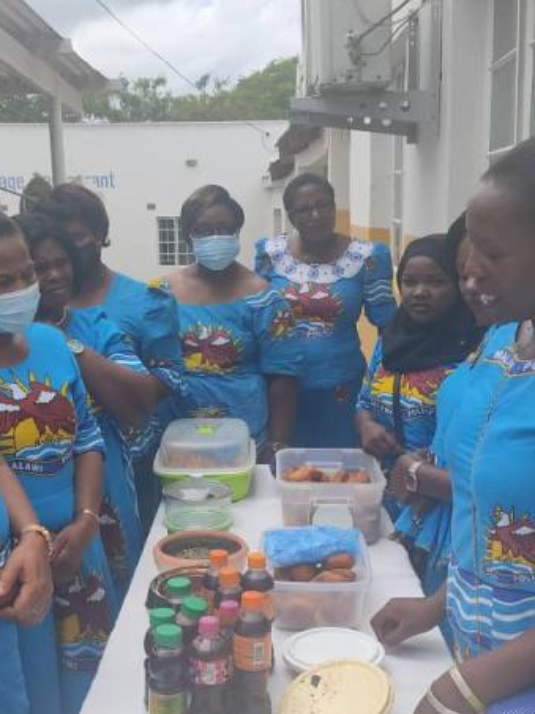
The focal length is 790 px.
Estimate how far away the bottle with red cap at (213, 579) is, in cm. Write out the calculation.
Endpoints: (220, 549), (210, 610)
Real span ≈ 14.9 cm
Span in pixels = sqrt((220 - 210)^2 + (610 - 549)^2) = 62 px
Distance = focal length * real span / span in pixels = 790 * 14.9 / 62 = 189.9 cm
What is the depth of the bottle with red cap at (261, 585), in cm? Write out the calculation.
Endpoints: (250, 551), (272, 619)
Real span ≈ 16.0 cm
Span in pixels = sqrt((272 - 250)^2 + (619 - 551)^2) = 71 px
Distance = focal length * real span / span in pixels = 790 * 16.0 / 71 = 178.0 cm
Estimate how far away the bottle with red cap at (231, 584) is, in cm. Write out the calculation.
Endpoints: (229, 565), (228, 601)
Real span ≈ 7.9 cm
Span in pixels = sqrt((229 - 228)^2 + (601 - 565)^2) = 36 px
Distance = focal length * real span / span in pixels = 790 * 7.9 / 36 = 173.4 cm
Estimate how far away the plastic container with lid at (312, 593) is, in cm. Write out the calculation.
Endpoints: (270, 569), (370, 569)
Real span ≈ 24.6 cm
Span in pixels = 370 - 270 = 100 px
Distance = focal length * real span / span in pixels = 790 * 24.6 / 100 = 194.3 cm
